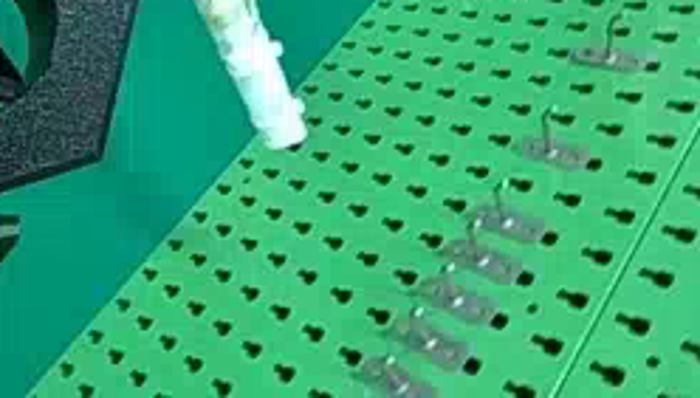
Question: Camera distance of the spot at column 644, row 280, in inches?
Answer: 22.7in.

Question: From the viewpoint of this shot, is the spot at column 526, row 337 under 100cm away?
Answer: Yes.

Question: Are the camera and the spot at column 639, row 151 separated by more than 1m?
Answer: No.

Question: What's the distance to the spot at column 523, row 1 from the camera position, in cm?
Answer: 86.2cm.

